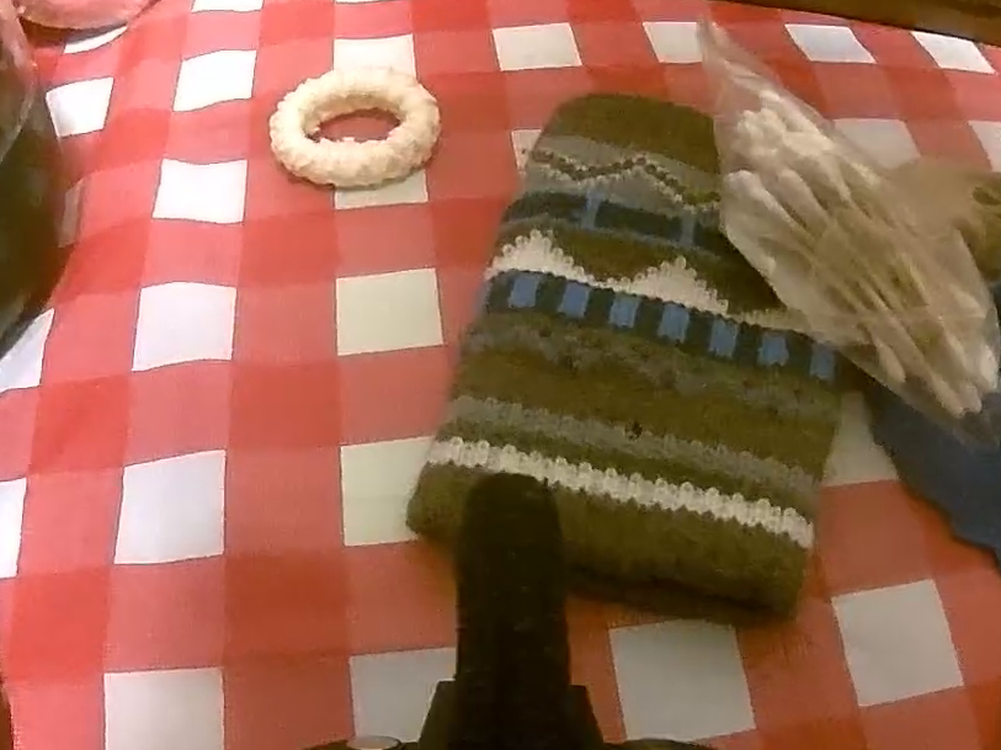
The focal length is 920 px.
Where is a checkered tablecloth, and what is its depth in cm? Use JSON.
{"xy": [250, 387], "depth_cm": 22.3}
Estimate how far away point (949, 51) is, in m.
0.298
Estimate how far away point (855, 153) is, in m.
0.208
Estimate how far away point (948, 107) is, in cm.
28.3
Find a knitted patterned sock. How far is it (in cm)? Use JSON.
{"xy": [631, 387], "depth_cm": 20.3}
